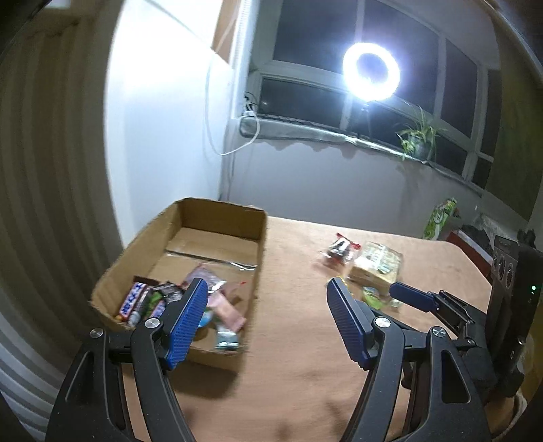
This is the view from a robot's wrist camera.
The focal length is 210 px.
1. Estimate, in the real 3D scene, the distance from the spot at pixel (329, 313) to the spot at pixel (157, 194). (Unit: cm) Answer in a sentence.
I get 32.0 centimetres.
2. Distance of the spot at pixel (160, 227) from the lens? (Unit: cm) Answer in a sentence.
That's 30.1 centimetres.
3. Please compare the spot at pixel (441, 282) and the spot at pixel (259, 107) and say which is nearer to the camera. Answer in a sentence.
The nearer one is the spot at pixel (441, 282).
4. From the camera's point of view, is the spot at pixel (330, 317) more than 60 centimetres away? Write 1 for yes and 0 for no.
0
